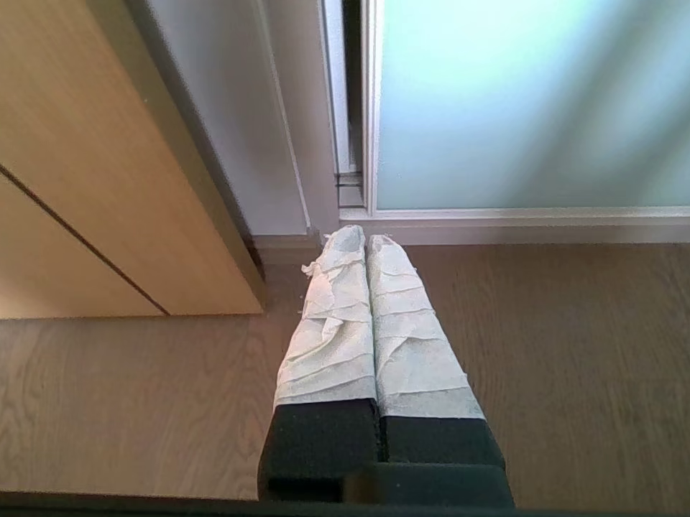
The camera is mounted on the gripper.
d_depth(point (600, 266), point (44, 416)) - 4.5 in
estimated depth of the wooden floor at (609, 373) - 27.5 in
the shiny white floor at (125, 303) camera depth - not in the image
